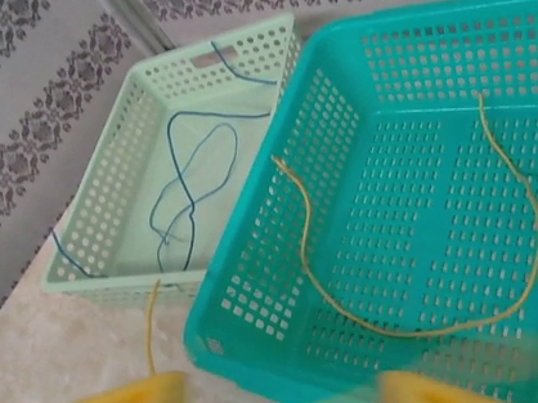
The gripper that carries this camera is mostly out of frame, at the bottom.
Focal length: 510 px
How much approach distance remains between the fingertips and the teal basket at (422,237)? 0.318 m
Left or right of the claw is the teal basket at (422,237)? right
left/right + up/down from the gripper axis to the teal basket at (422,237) right: 0.125 m, then down: 0.146 m
